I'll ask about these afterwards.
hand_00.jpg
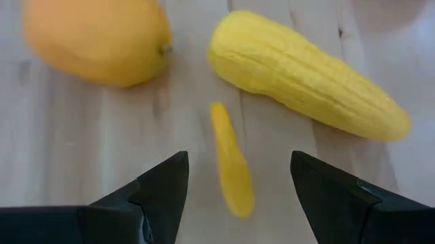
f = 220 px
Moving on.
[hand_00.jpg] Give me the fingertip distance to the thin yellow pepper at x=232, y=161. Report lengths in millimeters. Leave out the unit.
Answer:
12
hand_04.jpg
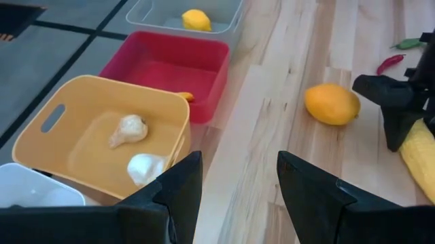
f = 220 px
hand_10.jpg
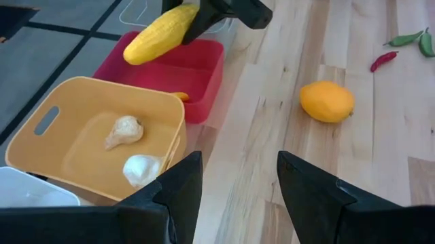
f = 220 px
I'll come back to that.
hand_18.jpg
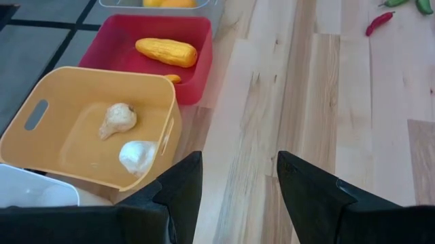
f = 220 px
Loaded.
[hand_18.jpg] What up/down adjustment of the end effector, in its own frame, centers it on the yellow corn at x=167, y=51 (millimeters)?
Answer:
44 up
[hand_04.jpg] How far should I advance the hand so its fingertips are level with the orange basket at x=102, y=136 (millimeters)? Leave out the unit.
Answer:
233
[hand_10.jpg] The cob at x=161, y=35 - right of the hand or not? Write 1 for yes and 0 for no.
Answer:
0
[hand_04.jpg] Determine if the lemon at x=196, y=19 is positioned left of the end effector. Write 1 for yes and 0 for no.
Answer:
1
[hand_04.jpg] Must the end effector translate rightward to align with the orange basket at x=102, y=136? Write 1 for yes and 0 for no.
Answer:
0
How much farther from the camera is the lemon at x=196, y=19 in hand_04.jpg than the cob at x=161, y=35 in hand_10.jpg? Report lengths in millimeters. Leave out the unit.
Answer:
162
